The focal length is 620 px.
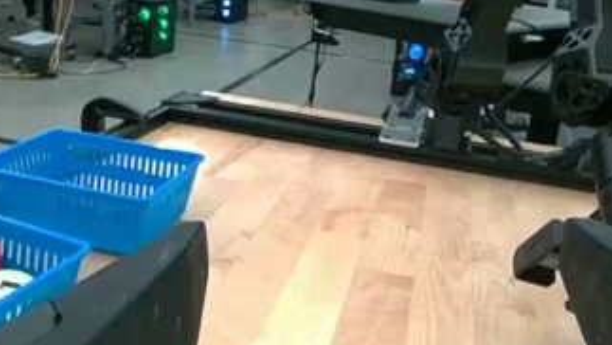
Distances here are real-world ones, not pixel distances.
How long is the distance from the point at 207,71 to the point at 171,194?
3.603m

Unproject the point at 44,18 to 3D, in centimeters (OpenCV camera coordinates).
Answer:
(-175.2, -103.7, 409.8)

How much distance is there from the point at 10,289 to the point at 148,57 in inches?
162.78

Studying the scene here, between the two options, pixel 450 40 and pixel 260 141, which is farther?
pixel 260 141

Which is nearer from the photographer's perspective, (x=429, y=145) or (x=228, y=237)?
(x=228, y=237)

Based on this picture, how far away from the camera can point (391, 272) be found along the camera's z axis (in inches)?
19.71

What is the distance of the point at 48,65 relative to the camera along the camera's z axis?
3.840 meters

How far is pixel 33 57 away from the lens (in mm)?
3801

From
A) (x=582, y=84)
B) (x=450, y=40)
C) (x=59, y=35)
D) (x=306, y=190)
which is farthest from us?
(x=59, y=35)

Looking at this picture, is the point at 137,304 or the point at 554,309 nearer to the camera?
the point at 137,304

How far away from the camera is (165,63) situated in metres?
4.098

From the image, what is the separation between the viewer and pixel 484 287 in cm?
49.1

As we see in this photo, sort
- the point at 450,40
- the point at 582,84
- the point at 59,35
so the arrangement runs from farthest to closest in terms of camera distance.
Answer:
the point at 59,35 > the point at 450,40 > the point at 582,84

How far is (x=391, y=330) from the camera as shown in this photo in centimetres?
42.5

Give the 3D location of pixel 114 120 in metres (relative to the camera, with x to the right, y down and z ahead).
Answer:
(-0.232, -0.064, 0.749)

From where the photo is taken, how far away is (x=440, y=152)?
2.480 feet

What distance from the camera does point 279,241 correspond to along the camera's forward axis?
0.533 meters

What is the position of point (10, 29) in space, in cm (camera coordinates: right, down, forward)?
(-200.1, -97.1, 414.7)

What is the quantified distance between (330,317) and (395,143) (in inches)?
14.51

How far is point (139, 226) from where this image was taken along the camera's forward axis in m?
0.462

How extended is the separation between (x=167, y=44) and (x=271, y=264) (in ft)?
14.058

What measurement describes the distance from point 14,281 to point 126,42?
162.82 inches

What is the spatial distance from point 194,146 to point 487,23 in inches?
14.44
